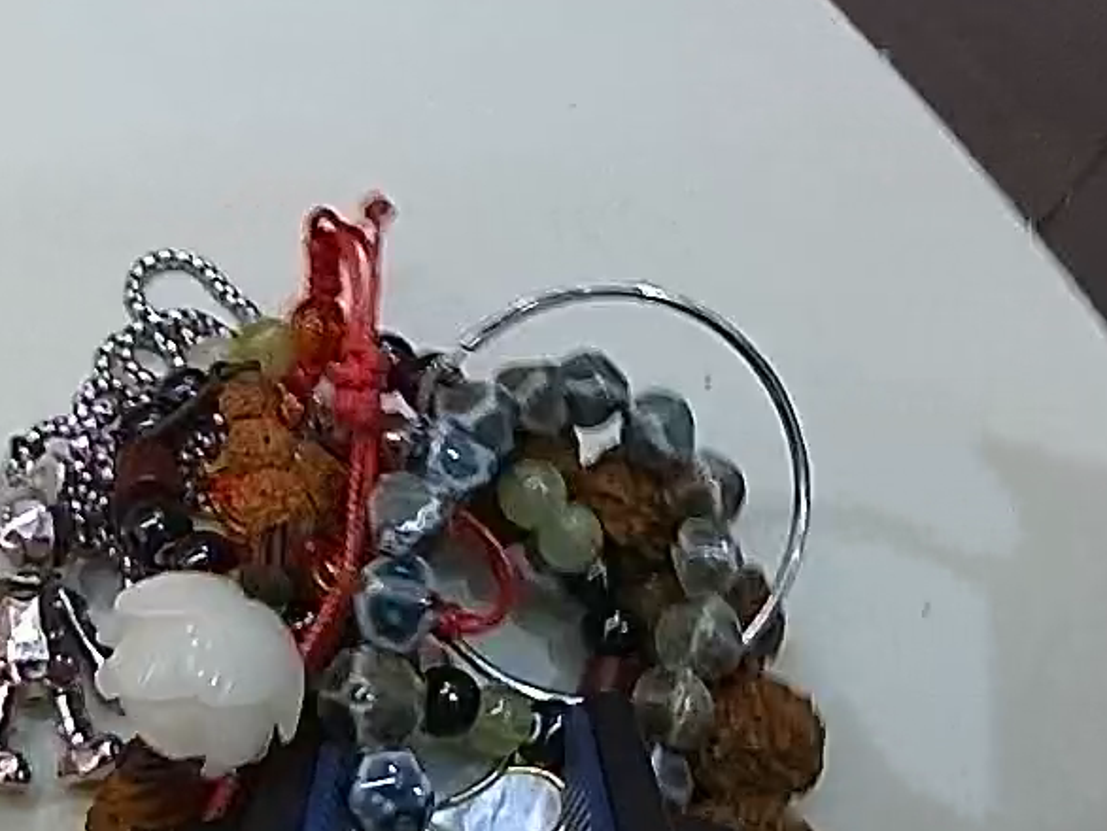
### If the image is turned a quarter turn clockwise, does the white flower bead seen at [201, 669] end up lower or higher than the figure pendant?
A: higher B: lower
B: lower

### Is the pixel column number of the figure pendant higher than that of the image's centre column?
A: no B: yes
A: no

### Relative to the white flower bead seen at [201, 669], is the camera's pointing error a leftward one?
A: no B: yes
A: no

